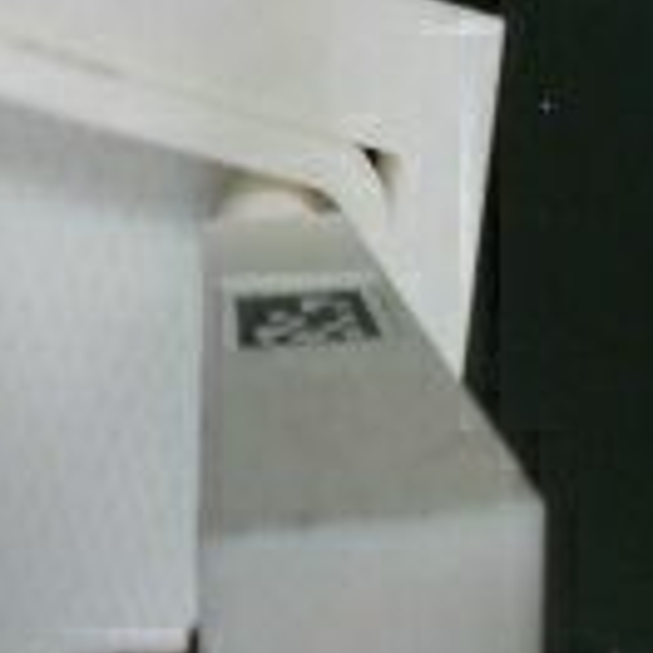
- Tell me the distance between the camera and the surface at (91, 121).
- About 0.172 m.
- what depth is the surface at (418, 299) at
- About 0.185 m.
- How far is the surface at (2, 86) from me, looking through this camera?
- About 0.168 m.
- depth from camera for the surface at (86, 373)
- About 0.208 m.
